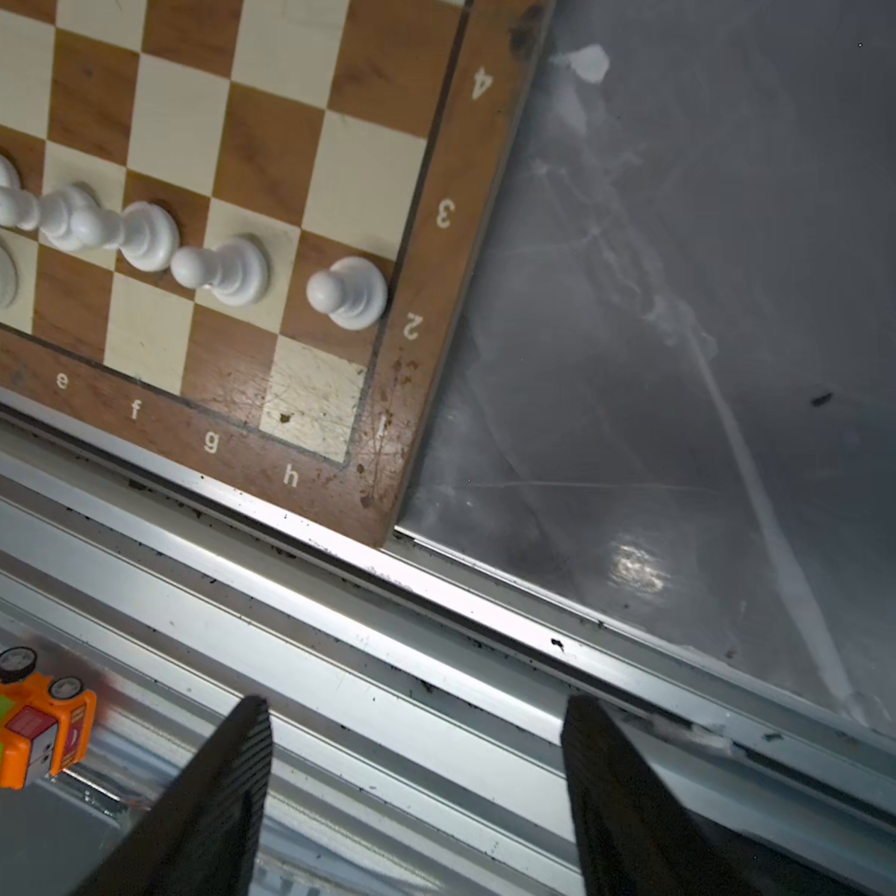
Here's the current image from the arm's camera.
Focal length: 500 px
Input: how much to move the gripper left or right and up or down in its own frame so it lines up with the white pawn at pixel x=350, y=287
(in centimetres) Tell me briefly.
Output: The gripper should go 1.4 centimetres left and 6.3 centimetres up.
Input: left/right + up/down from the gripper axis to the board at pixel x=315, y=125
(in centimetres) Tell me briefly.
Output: Move the gripper 2.3 centimetres left and 9.5 centimetres up.
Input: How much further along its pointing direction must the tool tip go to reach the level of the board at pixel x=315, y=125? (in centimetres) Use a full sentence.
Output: The fingertips would draw even with the board at pixel x=315, y=125 after a forward move of 8.0 centimetres.
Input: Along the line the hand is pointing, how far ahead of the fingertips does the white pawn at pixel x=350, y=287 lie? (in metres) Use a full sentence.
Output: Projected onto the approach axis, the distance from the fingertips to the white pawn at pixel x=350, y=287 comes to 0.060 metres.
